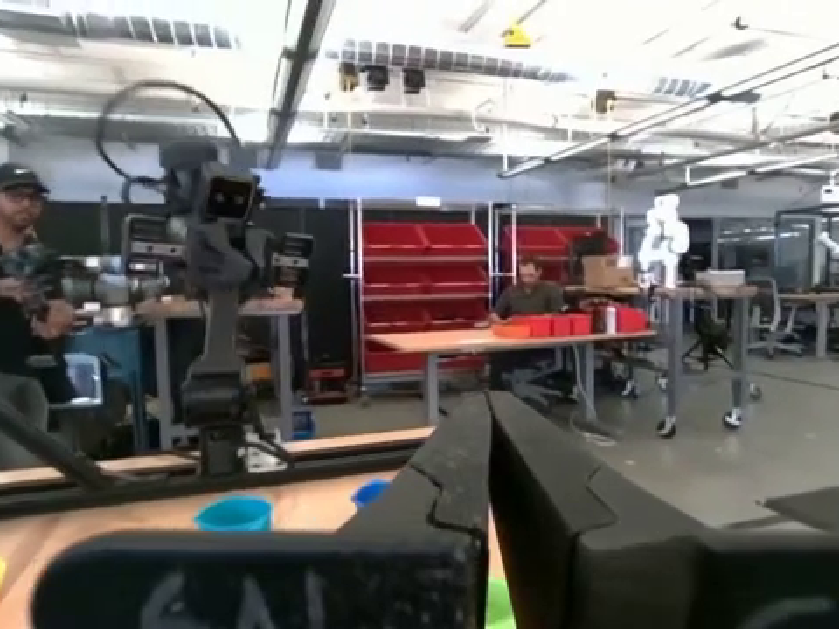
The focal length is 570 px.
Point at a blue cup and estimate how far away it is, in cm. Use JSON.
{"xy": [240, 514], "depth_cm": 58.1}
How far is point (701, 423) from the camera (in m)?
3.845
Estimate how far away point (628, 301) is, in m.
3.700
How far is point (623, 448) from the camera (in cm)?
344.1
